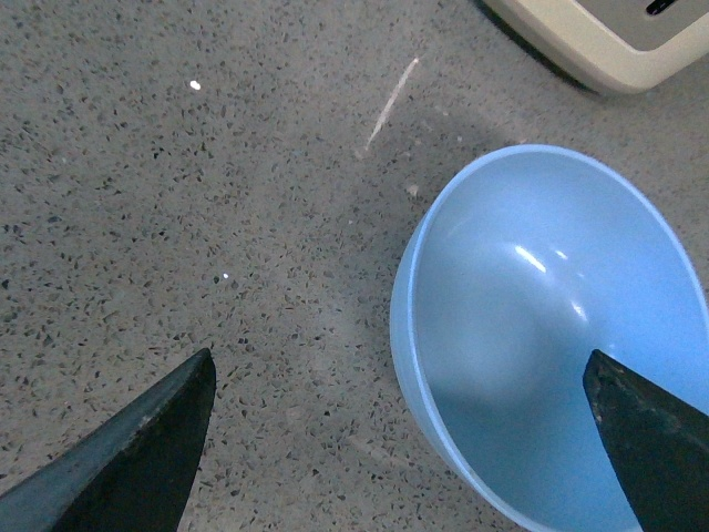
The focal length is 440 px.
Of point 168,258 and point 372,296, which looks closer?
point 168,258

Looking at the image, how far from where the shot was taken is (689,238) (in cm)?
27.4

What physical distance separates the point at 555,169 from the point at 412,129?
7.6cm

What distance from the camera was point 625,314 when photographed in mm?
196

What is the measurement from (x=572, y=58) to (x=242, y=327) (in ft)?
0.734

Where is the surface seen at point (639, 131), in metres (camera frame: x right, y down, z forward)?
(0.186, -0.092, 0.285)

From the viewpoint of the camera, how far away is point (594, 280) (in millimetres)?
204

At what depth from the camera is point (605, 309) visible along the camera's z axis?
20.2 centimetres

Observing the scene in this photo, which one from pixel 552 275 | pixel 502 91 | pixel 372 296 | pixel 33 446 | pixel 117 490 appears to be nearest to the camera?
pixel 117 490

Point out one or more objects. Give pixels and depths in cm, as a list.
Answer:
- blue bowl (543,334): 21.3 cm

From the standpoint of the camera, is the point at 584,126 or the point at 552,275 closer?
the point at 552,275

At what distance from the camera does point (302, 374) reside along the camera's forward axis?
17.0 cm

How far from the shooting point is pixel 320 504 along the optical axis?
0.524 ft

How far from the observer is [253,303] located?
17.0 cm

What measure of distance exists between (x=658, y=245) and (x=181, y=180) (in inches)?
7.68

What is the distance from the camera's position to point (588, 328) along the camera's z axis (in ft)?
0.677

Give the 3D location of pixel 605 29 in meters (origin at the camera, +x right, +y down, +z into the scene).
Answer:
(0.126, -0.122, 0.219)

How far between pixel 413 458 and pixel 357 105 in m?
0.159
